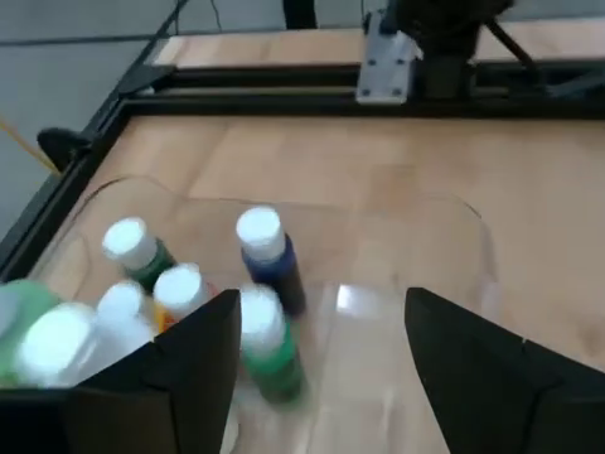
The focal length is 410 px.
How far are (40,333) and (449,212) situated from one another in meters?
0.306

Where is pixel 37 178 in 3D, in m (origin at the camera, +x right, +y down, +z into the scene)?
(-1.210, -0.221, 1.793)

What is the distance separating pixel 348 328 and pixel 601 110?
0.307 meters

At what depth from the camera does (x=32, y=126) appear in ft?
6.741

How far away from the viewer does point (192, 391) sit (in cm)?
6.6

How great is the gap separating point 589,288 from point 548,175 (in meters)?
0.108

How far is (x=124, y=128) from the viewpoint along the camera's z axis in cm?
48.8

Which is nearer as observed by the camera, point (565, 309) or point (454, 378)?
point (454, 378)

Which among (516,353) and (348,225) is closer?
(516,353)

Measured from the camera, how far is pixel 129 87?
503 mm

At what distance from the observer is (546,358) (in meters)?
0.069

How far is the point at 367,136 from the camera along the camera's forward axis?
16.47 inches

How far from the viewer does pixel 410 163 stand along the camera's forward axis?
1.277 feet

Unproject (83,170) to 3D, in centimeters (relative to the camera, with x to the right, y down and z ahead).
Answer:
(-23.9, -6.1, 43.3)

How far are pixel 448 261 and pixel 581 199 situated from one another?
0.406 feet

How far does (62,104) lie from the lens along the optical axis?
2131mm

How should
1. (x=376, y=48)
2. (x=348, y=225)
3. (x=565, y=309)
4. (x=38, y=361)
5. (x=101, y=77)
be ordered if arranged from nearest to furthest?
(x=38, y=361)
(x=565, y=309)
(x=348, y=225)
(x=376, y=48)
(x=101, y=77)

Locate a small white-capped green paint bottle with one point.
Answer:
(270,343)
